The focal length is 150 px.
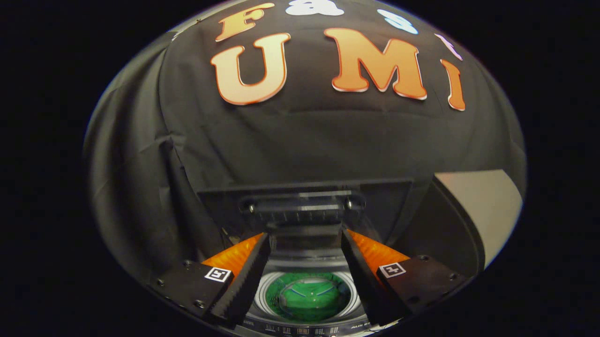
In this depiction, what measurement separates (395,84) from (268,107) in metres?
0.461

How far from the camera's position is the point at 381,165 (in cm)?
53.6

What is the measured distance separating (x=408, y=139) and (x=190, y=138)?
2.964 feet

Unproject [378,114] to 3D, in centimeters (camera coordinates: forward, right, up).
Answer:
(44.1, 25.3, 21.9)

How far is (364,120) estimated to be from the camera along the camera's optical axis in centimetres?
45.8

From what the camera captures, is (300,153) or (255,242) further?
(300,153)

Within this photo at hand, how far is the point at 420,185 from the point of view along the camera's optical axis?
1.831 ft

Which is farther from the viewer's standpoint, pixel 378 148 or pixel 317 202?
pixel 378 148

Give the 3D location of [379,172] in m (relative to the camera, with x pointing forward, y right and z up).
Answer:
(0.552, 0.300, -0.009)

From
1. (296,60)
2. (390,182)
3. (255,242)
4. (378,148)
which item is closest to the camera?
(255,242)

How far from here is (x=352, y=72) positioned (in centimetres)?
36.7

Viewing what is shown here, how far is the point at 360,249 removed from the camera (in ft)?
0.334

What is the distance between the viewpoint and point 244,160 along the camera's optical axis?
58.3cm

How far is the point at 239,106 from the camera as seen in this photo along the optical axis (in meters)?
0.465

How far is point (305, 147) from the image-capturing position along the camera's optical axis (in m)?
0.531

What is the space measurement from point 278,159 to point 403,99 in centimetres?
54.4

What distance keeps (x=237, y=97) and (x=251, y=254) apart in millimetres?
552
